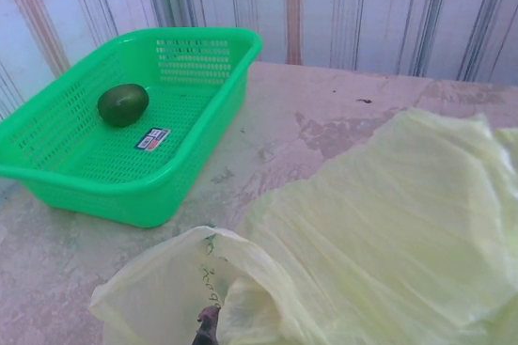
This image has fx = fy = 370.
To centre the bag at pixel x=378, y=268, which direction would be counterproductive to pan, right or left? Left
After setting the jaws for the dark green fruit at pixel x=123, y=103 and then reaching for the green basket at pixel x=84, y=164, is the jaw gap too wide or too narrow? Too narrow
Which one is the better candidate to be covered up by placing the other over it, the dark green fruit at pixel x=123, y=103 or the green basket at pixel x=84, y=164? The dark green fruit
